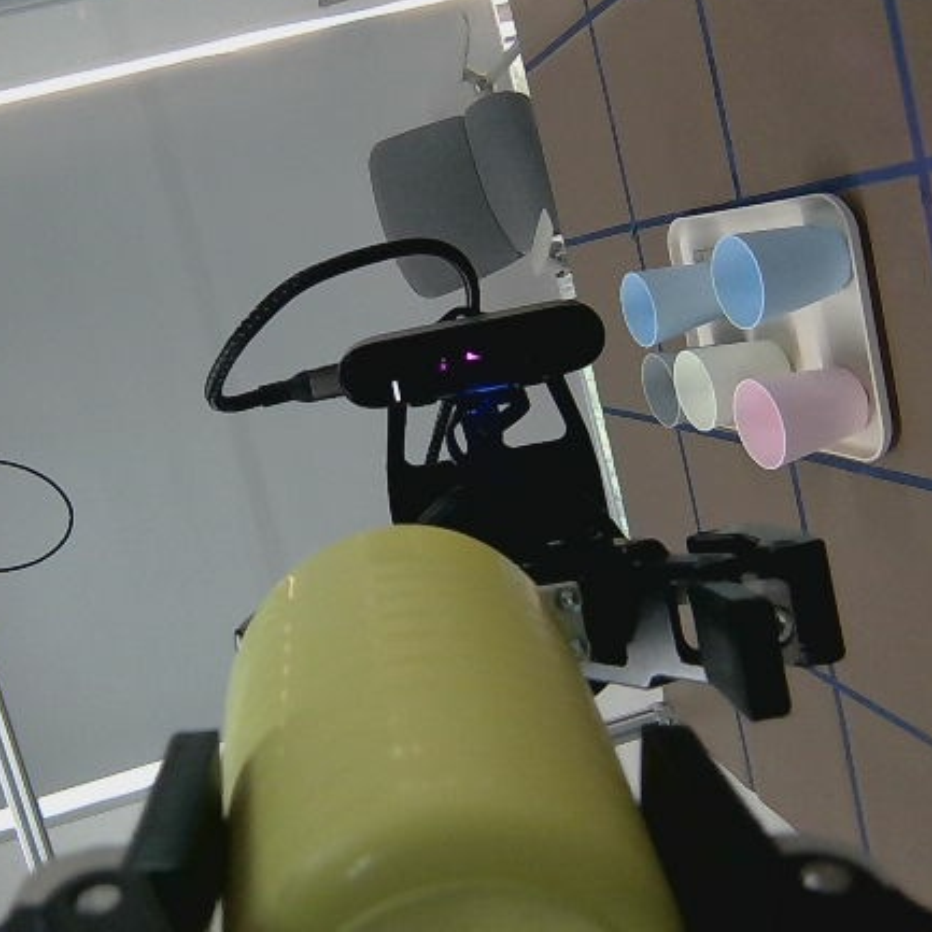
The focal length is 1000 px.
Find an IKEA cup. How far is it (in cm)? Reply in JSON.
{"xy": [709, 373], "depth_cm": 90.3}
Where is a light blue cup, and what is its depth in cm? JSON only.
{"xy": [666, 302], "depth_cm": 96.0}
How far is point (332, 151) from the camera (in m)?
2.186
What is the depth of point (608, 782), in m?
0.124
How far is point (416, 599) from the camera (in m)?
0.154
